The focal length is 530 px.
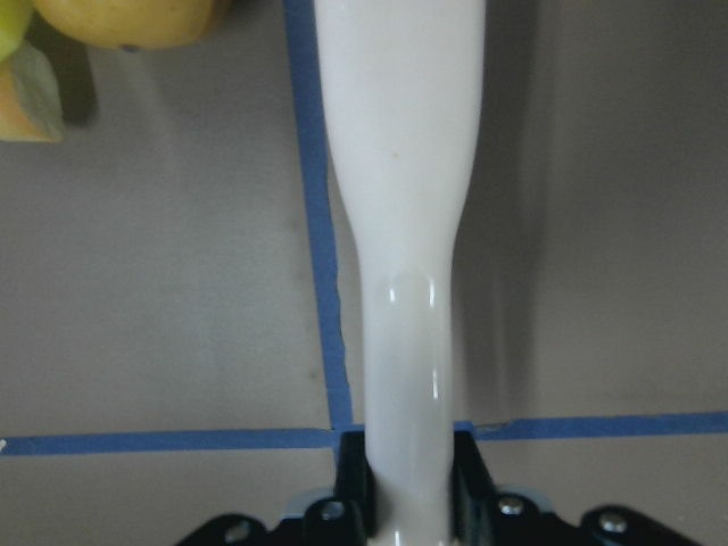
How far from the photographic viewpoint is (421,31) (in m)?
0.124

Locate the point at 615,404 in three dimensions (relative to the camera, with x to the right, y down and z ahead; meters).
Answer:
(0.100, 0.052, 0.211)

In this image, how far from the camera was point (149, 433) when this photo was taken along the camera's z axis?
232 mm

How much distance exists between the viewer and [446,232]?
0.436 ft

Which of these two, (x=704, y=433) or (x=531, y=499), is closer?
(x=531, y=499)

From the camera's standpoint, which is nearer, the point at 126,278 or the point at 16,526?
the point at 126,278

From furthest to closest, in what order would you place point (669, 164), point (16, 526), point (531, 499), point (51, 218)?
point (16, 526) → point (51, 218) → point (669, 164) → point (531, 499)

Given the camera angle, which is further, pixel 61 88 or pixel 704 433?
pixel 704 433

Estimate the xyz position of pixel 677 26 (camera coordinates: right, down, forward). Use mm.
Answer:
(101, -80, 169)

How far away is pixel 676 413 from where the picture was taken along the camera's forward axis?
21.1 cm

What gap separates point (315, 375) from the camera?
0.217 m

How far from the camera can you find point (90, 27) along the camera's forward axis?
0.158m

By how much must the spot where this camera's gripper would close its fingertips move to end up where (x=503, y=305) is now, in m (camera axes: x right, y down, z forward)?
(0.041, -0.046, 0.042)

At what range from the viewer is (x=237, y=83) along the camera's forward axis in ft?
0.606

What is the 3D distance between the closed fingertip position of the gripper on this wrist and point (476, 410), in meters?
0.065

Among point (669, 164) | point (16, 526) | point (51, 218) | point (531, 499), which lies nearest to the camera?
point (531, 499)

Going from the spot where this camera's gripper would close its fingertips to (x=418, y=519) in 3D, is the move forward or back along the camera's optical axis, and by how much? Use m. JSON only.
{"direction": "back", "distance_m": 0.031}

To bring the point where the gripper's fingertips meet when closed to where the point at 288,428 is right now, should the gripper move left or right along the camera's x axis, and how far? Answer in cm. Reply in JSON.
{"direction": "left", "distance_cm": 4.5}

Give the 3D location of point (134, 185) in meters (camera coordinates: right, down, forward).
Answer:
(-0.087, -0.034, 0.199)

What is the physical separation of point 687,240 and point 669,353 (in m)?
0.045

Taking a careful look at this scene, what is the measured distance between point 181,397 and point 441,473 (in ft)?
0.446

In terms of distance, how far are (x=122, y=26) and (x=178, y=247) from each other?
80mm

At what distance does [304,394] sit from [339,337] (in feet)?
0.100

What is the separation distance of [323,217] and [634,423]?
0.150m

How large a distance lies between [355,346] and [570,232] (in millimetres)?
92

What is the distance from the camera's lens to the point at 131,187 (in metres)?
0.199

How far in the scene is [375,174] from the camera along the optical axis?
0.130 metres
